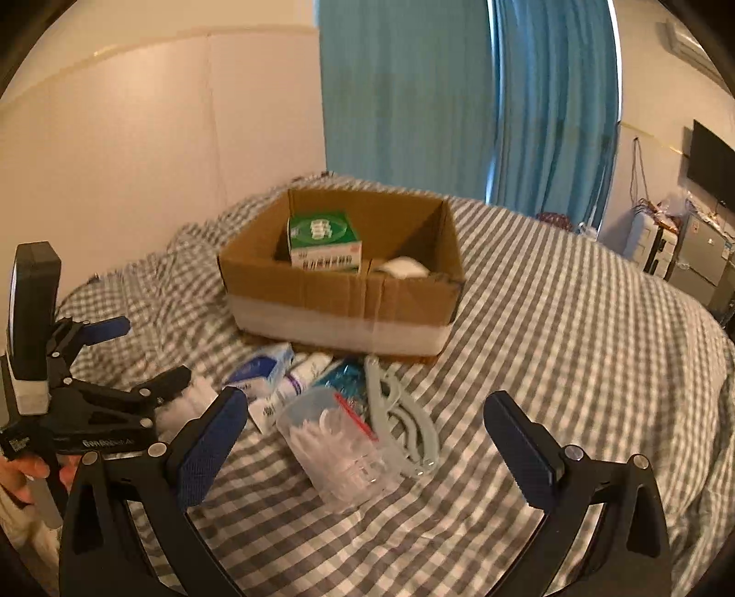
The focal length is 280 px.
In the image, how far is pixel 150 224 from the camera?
45.1 cm

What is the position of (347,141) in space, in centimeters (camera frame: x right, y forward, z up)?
(-6.8, 83.2, 56.5)

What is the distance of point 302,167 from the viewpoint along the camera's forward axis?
69.9 cm

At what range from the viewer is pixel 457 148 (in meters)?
1.348

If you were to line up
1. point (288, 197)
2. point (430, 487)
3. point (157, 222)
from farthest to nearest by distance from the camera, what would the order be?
point (157, 222) → point (288, 197) → point (430, 487)

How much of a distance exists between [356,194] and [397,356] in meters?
0.210

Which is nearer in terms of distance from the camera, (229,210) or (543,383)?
(543,383)

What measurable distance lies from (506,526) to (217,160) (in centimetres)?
76.1

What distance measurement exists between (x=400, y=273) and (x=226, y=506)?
24.8cm

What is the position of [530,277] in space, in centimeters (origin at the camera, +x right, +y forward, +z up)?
(23.1, 35.2, 4.5)

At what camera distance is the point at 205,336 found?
294 mm

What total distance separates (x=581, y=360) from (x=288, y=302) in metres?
0.308

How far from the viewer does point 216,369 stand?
0.902 feet

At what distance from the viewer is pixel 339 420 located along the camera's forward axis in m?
0.198

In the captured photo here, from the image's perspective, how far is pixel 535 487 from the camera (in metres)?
0.061

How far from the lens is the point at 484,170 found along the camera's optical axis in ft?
5.695

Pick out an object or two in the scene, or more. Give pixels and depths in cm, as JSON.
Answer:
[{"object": "checked bedding", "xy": [574, 331], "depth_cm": 27.5}, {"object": "green box", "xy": [324, 239], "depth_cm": 29.2}, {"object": "cardboard box", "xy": [340, 294], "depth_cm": 21.7}, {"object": "white tape roll", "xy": [400, 267], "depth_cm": 27.2}, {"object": "tube", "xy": [294, 384], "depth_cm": 24.9}, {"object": "blue-white packet", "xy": [260, 368], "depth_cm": 22.9}]

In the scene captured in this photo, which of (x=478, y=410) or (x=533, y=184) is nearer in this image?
(x=478, y=410)
